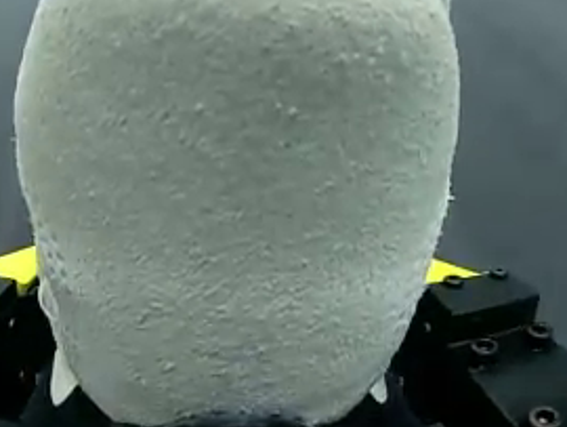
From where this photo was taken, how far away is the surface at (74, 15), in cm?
4.7 cm

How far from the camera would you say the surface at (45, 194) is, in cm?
5.8 cm

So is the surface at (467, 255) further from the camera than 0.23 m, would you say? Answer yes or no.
no

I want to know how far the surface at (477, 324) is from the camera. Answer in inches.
3.1 in

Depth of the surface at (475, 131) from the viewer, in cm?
20.2 cm

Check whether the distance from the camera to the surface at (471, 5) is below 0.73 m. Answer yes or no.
yes

